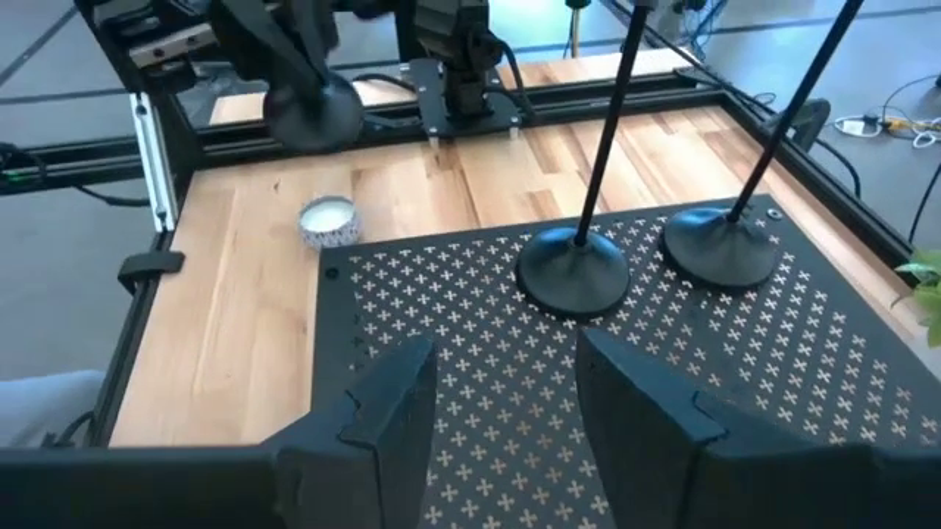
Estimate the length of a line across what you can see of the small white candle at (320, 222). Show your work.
True size ≈ 6.1 cm
Endpoints: (298, 226), (358, 217)
Apparent size = √((358 - 298)² + (226 - 217)²) = 61 px
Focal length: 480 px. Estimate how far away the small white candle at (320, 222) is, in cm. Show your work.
Depth = focal length · true size / apparent size = 480 · 6.1 / 61 = 48.0 cm
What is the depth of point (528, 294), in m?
0.279
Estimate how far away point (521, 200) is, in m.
0.551
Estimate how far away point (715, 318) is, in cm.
27.2
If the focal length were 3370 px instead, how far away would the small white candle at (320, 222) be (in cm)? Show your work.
Depth = focal length · true size / apparent size = 3370 · 6.1 / 61 = 337.0 cm
